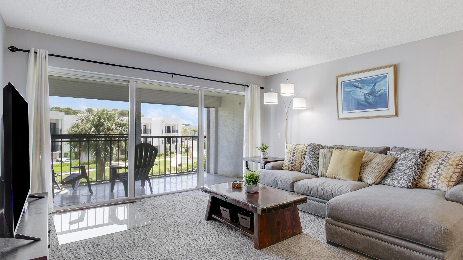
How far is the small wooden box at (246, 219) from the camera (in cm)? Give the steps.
Edges: (246, 210), (247, 227)
Real size ≈ 18.3 cm
Size in pixels = √((247 − 246)² + (227 − 210)²) = 17 px
Focal length ≈ 250 px
Distance from the camera = focal length × real size ÷ size in pixels = 250 × 18.3 ÷ 17 = 269.1 cm
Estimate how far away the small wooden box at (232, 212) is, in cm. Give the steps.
Edges: (219, 207), (242, 211)
Real size ≈ 27.0 cm
Size in pixels = √((242 − 219)² + (211 − 207)²) = 23 px
Distance from the camera = focal length × real size ÷ size in pixels = 250 × 27.0 ÷ 23 = 293.5 cm
